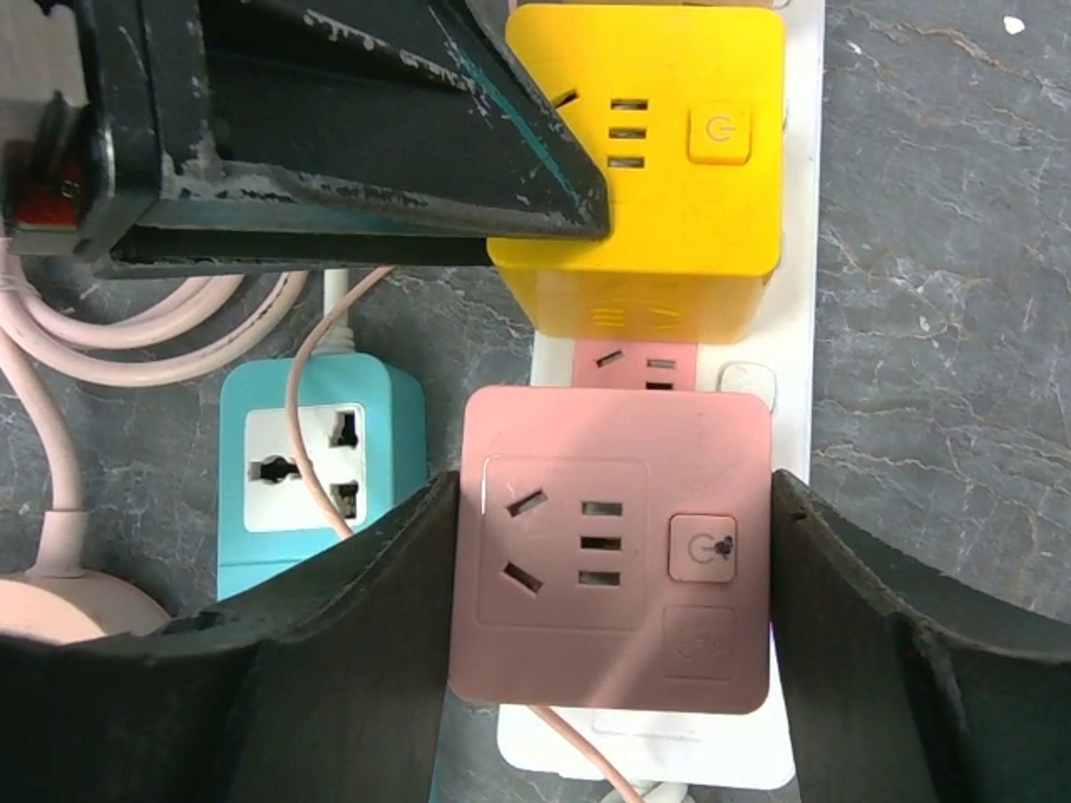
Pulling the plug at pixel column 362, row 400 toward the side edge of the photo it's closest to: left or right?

left

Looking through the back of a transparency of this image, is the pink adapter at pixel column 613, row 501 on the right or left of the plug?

left

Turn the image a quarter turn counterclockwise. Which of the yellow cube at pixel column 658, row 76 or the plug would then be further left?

the yellow cube

